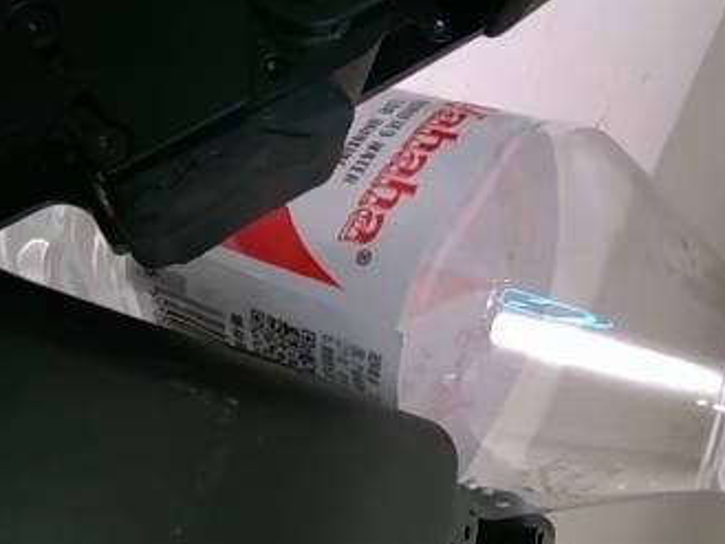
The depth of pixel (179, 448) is 6.9 centimeters.
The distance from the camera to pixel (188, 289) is 12.6 centimeters.
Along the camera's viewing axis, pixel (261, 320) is 12.1 centimeters out.
